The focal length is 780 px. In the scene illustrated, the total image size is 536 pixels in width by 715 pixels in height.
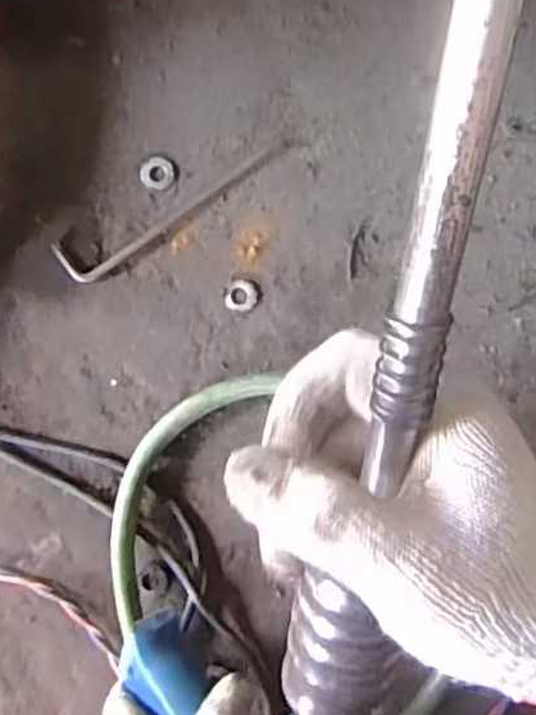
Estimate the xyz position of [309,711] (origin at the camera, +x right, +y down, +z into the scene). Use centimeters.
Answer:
(1.7, 14.2, 31.3)

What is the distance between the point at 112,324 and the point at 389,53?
0.903 feet

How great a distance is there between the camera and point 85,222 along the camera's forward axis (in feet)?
1.848

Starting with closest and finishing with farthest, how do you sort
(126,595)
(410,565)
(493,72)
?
(493,72) < (410,565) < (126,595)

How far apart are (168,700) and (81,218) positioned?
326 mm

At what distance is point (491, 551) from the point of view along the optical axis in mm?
222

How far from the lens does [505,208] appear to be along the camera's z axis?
537 millimetres

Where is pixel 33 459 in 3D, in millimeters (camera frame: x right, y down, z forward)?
(-167, 73, 568)

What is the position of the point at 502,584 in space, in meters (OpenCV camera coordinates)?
(0.067, 0.066, 0.222)

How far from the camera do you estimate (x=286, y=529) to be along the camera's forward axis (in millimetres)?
222

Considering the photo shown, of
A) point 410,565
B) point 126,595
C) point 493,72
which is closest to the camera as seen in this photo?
point 493,72

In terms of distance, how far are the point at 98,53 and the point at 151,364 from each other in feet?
0.737

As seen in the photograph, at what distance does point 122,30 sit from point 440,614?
0.485m

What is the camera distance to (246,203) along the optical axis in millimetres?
553

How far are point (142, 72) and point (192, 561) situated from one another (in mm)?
348

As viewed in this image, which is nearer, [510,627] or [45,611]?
[510,627]

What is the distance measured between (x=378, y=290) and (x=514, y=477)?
32.0cm

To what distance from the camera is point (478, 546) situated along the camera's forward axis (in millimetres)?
222

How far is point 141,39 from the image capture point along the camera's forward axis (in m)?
0.562

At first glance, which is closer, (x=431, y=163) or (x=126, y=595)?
(x=431, y=163)

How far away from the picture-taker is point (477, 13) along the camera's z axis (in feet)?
0.551

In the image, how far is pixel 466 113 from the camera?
0.590 feet

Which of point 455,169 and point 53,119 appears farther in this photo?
point 53,119
